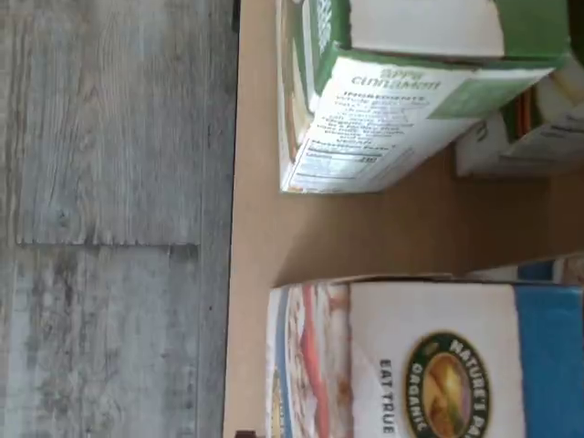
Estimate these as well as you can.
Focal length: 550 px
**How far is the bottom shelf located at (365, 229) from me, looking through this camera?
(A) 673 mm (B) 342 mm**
B

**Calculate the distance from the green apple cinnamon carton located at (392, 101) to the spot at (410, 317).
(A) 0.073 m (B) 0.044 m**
A

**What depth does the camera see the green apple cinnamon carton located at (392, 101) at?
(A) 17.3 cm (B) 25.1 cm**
A

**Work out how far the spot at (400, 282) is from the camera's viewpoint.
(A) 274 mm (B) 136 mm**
B

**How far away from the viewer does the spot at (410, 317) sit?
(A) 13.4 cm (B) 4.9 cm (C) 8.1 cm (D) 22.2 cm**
A

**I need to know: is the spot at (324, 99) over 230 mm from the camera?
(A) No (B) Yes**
A

